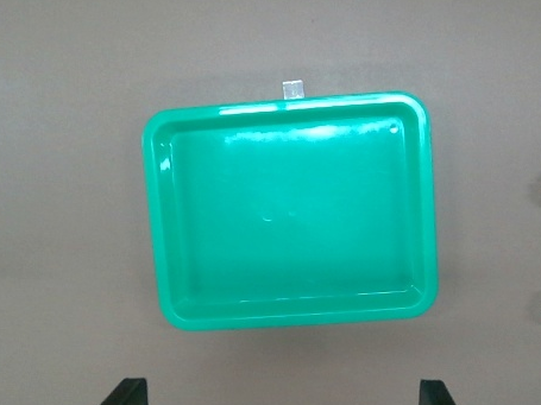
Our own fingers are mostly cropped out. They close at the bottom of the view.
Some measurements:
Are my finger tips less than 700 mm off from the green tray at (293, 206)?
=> yes
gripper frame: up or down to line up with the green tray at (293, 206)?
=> up
